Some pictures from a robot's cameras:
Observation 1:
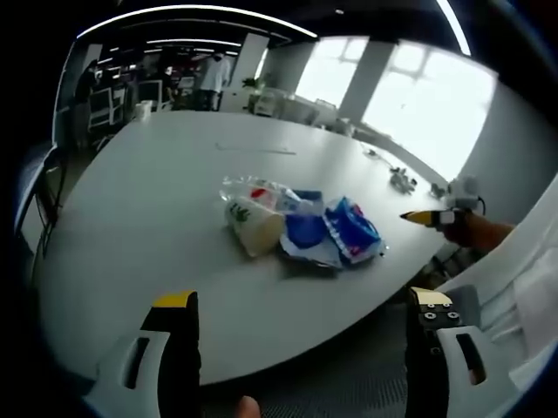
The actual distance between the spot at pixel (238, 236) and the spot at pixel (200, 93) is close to 281 cm.
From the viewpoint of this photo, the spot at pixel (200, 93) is 198 cm away.
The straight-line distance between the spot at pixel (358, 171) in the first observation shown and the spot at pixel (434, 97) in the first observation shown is 226 cm.
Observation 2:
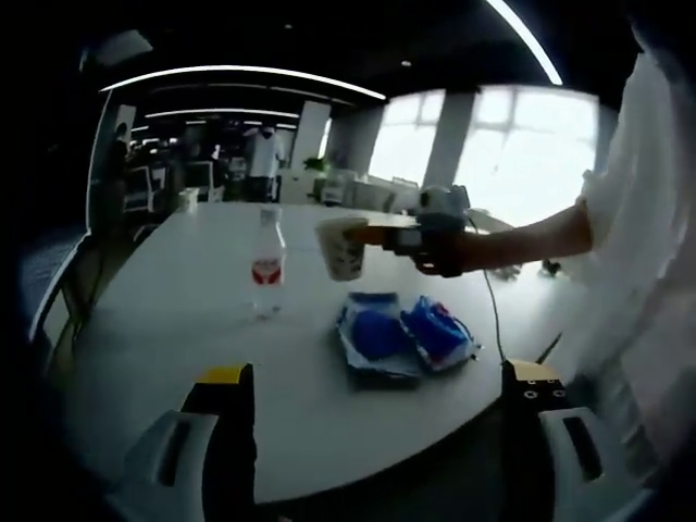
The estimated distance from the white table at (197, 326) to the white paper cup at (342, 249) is 26 cm.
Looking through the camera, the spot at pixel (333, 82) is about 324 cm away.
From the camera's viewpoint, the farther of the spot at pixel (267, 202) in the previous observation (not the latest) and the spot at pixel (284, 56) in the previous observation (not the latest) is the spot at pixel (284, 56) in the previous observation (not the latest).
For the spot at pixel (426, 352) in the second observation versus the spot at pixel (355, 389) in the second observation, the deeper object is the spot at pixel (426, 352) in the second observation.
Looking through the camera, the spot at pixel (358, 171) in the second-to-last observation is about 80 cm away.
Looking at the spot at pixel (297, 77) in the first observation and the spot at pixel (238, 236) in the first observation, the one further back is the spot at pixel (297, 77) in the first observation.
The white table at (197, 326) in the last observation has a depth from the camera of 28 cm.
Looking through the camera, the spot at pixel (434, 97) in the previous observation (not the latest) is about 159 cm away.
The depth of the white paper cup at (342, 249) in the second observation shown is 30 cm.
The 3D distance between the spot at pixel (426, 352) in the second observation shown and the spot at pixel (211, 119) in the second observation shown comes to 377 cm.
